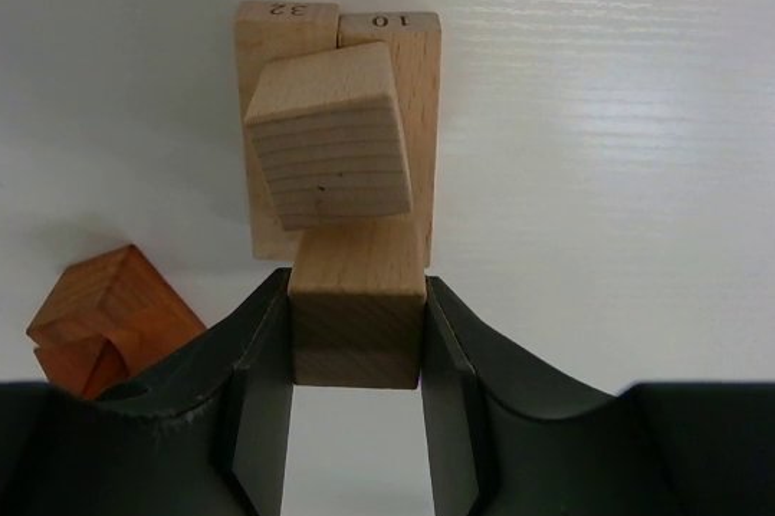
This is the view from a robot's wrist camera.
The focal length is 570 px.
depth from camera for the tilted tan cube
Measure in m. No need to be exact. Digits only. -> 0.12
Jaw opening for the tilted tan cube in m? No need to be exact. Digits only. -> 0.03
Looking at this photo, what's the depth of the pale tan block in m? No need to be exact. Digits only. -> 0.12
